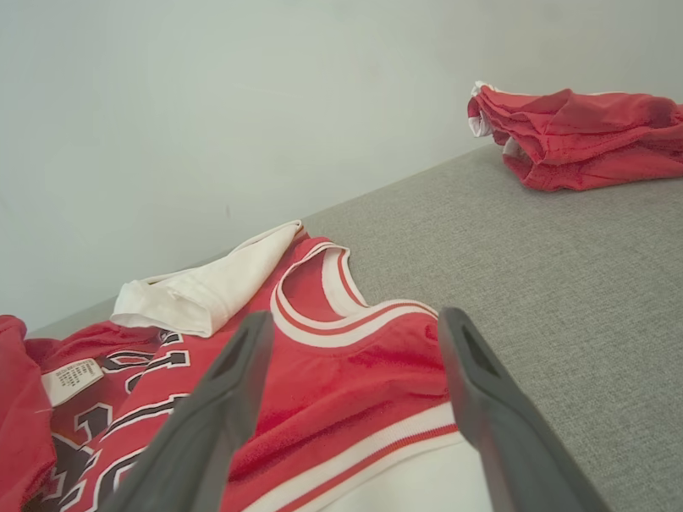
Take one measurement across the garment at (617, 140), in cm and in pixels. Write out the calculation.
Real size ≈ 5.9 cm
Opposite edges: (614, 185), (621, 93)
Size in the image = √((621 − 614)² + (185 − 93)²) = 92 px
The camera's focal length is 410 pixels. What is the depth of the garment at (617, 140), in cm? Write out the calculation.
Distance from the camera = focal length × real size / size in the image = 410 × 5.9 / 92 = 26.3 cm
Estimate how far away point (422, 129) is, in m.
0.578
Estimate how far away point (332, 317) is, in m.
0.247
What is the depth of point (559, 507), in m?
0.061
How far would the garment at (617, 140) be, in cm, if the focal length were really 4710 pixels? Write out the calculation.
Distance from the camera = focal length × real size / size in the image = 4710 × 5.9 / 92 = 302.1 cm
